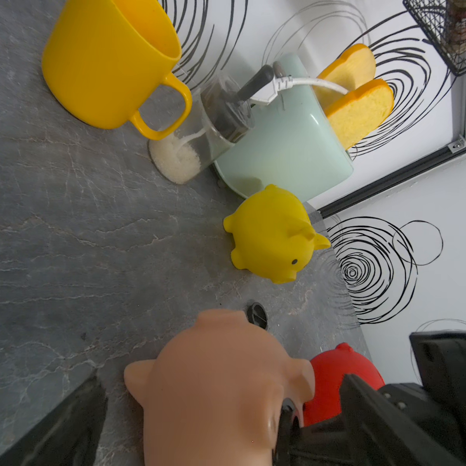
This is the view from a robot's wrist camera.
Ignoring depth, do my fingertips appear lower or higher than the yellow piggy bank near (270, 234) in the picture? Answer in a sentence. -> The fingertips are lower in the picture.
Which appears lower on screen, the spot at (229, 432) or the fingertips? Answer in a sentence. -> In the picture, the spot at (229, 432) appears lower than the fingertips.
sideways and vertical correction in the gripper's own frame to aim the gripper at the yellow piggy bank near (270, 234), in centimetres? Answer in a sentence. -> In the gripper's frame, pointing the fingers straight at the yellow piggy bank near (270, 234) calls for a shift of 5.9 centimetres to the right and 5.2 centimetres down.
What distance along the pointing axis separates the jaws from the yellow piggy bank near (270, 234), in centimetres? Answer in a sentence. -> In the pointing direction, the distance still to close between the jaws and the yellow piggy bank near (270, 234) is 21.7 centimetres.
